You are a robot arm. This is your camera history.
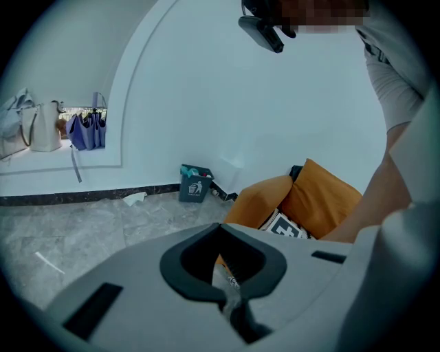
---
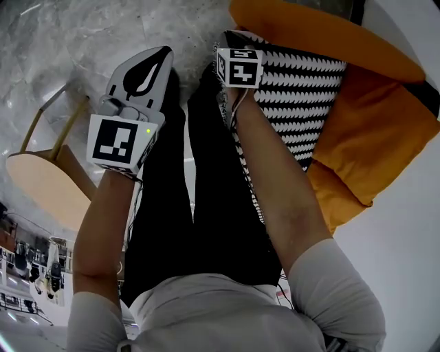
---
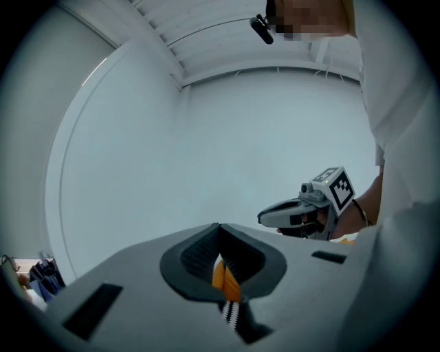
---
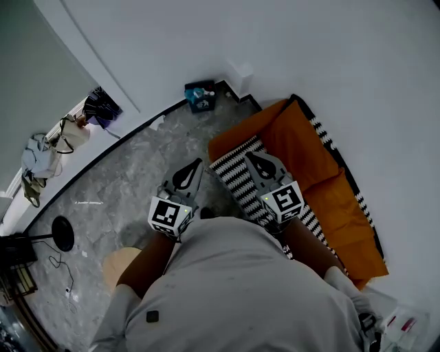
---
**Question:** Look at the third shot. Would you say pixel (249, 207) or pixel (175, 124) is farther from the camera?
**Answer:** pixel (175, 124)

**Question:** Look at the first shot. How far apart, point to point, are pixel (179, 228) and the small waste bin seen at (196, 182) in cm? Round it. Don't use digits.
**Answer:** thirty-five centimetres

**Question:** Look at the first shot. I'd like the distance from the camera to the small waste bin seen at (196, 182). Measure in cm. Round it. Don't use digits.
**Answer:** seventy-nine centimetres

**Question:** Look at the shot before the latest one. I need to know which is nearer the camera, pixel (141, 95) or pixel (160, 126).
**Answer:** pixel (141, 95)

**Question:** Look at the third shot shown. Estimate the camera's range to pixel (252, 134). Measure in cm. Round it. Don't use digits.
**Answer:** ninety-four centimetres

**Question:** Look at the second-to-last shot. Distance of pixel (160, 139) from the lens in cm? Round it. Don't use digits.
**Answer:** one hundred three centimetres

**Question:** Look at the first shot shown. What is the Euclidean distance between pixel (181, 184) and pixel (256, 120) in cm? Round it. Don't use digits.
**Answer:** eighty-six centimetres

